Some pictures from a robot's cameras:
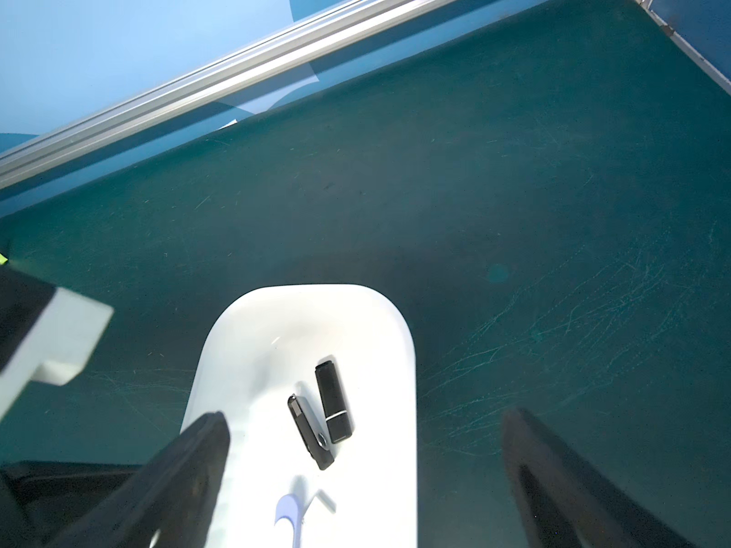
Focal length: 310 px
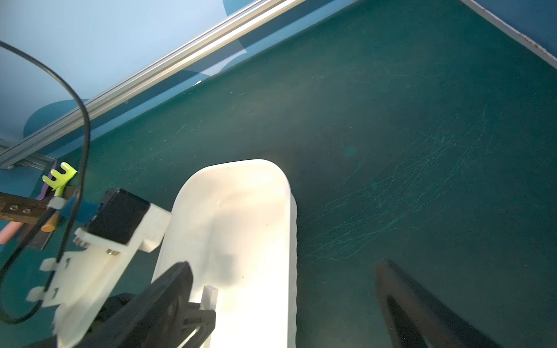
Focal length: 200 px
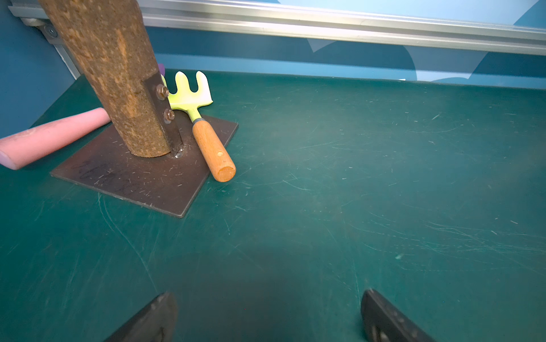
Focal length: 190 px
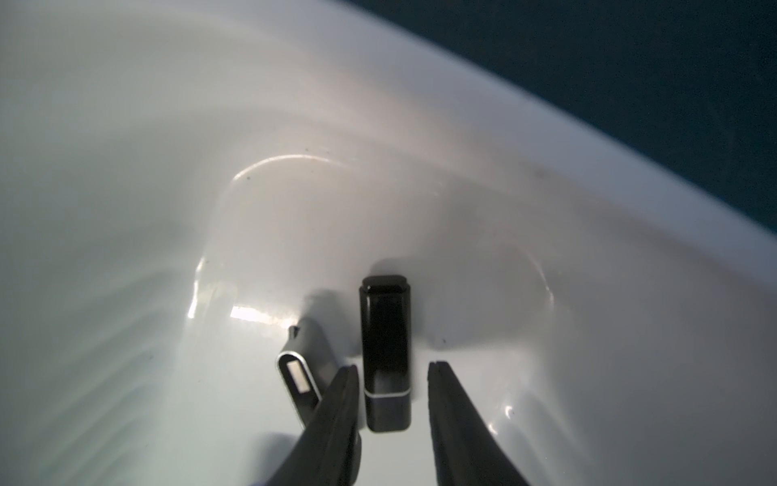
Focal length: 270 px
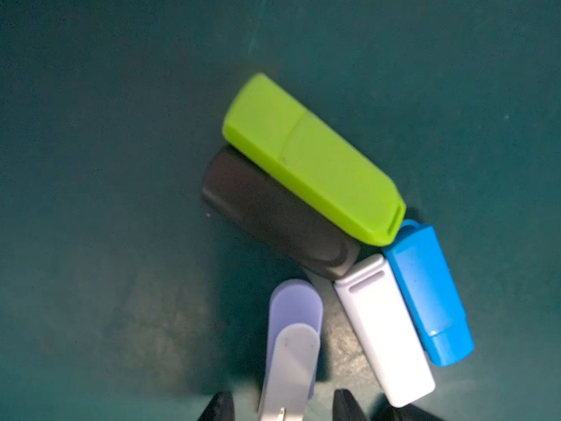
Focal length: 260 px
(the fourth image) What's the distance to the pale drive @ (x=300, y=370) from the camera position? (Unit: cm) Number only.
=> 8.5
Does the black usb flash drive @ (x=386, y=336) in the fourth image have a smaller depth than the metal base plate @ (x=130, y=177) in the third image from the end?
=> yes
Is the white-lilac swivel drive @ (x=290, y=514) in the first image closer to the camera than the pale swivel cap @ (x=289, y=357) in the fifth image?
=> no
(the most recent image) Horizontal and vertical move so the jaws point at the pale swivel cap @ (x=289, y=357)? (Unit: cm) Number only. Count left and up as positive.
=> [-0.1, 1.6]
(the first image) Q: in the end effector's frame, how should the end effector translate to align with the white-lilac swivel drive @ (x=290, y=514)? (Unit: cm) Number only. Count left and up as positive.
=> [5.1, -17.3]
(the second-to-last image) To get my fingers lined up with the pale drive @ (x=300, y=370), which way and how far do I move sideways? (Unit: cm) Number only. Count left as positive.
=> 2.7
